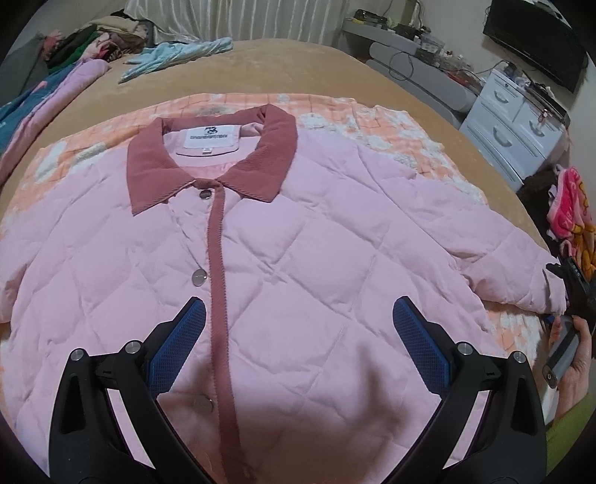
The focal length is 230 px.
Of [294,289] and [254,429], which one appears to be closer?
[254,429]

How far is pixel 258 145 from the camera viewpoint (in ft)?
0.847

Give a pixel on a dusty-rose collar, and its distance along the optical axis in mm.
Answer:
[209,164], 246 mm

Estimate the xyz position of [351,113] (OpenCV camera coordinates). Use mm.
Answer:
(103, -235, 384)

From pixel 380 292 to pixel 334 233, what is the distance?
69 millimetres

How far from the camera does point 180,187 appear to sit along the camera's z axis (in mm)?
216

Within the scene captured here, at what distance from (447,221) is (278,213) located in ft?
0.631

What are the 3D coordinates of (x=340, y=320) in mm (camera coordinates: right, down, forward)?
(33, 63, 166)

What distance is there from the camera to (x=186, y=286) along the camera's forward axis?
16.5 centimetres

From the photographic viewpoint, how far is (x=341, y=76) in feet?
1.953

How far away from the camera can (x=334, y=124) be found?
1.162ft

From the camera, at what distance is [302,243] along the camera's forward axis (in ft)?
0.661

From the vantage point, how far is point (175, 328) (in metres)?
0.080

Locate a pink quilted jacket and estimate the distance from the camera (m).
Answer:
[291, 261], 0.191 m

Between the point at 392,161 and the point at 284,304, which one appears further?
the point at 392,161

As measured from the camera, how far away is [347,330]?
16.1 centimetres

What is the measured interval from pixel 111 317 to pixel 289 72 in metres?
0.702

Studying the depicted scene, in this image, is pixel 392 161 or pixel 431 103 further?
pixel 431 103

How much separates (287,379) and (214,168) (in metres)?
0.224

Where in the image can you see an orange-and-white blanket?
(391, 123)

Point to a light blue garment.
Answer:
(175, 56)
